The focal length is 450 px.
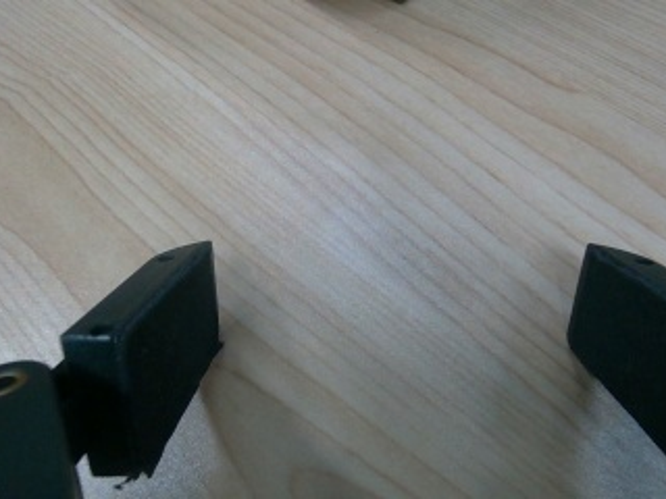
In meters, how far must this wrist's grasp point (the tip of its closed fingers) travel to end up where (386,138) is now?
0.041

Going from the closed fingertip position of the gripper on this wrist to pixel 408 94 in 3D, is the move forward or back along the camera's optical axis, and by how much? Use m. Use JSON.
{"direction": "forward", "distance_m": 0.023}

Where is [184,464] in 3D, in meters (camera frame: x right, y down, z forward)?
(-0.030, 0.043, 0.091)

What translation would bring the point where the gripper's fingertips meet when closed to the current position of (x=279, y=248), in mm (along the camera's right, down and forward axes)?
(-26, -7, 1)

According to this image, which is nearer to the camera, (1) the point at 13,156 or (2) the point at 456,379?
(2) the point at 456,379

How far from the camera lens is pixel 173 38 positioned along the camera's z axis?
15.1cm

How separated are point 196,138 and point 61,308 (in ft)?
0.186

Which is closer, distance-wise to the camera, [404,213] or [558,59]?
[404,213]

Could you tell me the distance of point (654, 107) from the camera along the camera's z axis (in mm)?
130

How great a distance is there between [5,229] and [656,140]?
17.8 cm

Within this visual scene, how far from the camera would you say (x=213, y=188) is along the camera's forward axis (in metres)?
0.122

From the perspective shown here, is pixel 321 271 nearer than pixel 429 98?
Yes

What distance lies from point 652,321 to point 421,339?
0.149 feet

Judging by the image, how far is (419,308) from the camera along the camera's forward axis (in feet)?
0.343

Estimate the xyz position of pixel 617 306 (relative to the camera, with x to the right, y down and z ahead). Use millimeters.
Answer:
(49, 10, 75)

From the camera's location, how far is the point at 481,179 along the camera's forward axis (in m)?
0.120

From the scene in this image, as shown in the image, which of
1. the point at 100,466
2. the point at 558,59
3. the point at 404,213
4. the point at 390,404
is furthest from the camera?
the point at 558,59

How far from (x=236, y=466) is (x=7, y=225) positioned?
86 mm

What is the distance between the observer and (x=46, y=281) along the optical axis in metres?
0.111

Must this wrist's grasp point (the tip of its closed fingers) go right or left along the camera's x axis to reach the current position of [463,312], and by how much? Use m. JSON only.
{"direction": "right", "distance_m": 0.017}

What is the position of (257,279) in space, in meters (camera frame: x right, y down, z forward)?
(-0.018, 0.007, 0.109)

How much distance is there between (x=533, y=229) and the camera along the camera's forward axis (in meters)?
0.113

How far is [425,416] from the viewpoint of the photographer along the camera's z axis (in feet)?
0.307

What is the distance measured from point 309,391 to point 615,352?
0.059m

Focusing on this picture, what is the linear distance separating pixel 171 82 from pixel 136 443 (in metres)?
0.113

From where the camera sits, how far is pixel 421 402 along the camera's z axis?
0.311 ft

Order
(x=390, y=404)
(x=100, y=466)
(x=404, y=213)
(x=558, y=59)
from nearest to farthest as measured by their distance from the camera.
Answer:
(x=100, y=466) < (x=390, y=404) < (x=404, y=213) < (x=558, y=59)
